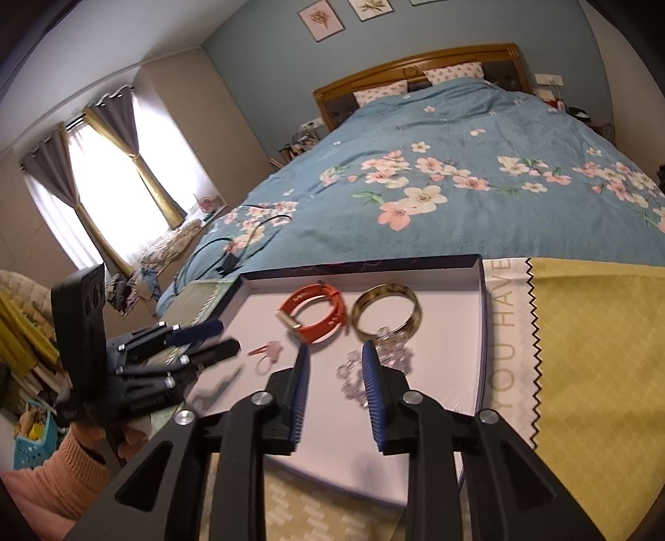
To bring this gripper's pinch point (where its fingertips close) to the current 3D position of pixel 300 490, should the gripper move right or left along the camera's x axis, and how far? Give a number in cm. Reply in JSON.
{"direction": "left", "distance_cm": 2.5}

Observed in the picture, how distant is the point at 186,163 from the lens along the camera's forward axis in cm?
200.8

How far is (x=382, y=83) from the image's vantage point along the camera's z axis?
4.886ft

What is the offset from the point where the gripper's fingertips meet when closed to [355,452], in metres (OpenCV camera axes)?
(0.013, 0.074, 0.018)

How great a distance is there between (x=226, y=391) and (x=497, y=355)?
24.9 centimetres

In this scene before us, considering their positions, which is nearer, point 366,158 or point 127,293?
point 366,158

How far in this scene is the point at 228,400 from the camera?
0.737 ft

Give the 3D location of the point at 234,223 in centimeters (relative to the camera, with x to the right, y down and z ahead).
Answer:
(-41.6, -27.2, 99.2)

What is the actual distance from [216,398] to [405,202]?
44.8 cm

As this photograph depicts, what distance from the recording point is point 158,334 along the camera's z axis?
201 mm

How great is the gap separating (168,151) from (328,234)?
253.2cm

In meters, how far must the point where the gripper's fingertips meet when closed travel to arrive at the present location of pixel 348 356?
0.081

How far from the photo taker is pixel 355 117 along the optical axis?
155.0cm

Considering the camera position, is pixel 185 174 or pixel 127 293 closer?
pixel 127 293

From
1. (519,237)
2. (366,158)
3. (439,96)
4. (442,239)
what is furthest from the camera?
(439,96)

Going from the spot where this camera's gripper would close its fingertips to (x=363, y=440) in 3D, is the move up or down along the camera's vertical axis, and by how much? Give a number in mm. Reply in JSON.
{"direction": "down", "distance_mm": 66}

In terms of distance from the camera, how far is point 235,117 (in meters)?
2.177

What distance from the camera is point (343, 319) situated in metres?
0.230

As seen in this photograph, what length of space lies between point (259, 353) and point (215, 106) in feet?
9.352

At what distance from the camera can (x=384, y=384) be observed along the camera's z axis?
87 millimetres

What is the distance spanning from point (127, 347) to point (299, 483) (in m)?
0.188

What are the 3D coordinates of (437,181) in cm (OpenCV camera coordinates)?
(22.7, -23.2, 49.1)

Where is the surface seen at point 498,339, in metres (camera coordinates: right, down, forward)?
(0.122, 0.038, 0.157)

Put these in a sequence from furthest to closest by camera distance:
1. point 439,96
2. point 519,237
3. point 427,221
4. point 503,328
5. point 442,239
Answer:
1. point 439,96
2. point 427,221
3. point 442,239
4. point 519,237
5. point 503,328

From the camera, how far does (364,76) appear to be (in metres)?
1.519

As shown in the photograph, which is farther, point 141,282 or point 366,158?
point 141,282

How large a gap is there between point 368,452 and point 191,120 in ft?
9.062
